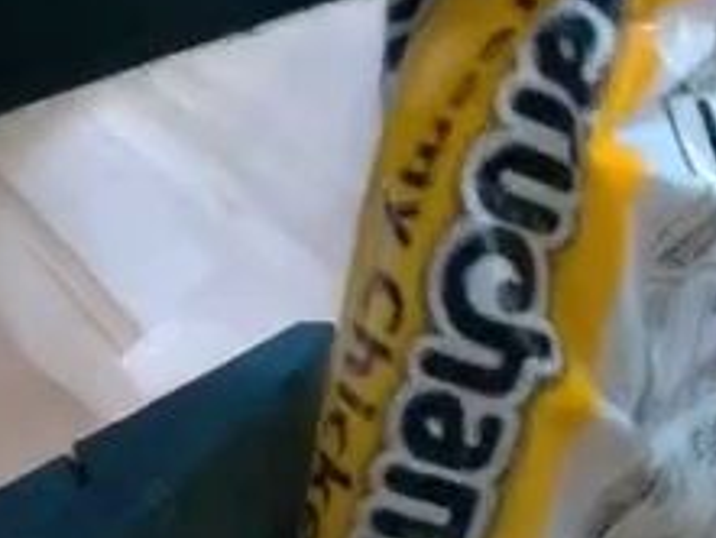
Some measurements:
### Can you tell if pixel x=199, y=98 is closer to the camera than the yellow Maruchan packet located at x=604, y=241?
no

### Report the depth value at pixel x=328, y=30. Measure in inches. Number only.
15.7

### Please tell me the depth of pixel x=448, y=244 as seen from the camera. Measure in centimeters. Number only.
8.0

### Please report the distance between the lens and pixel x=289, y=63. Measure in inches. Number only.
15.7

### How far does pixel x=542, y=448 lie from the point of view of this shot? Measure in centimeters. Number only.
8.2

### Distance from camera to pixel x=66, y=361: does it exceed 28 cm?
yes

